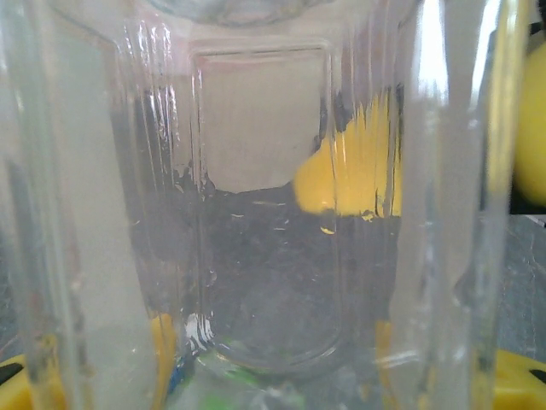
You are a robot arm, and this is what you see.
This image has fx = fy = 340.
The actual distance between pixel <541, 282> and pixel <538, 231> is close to 10.1 centimetres.
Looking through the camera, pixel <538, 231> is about 52.2 centimetres away.
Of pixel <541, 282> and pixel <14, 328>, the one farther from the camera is pixel <541, 282>.
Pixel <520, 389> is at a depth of 5.7 centimetres.
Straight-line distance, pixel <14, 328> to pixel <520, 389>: 41.2 centimetres.
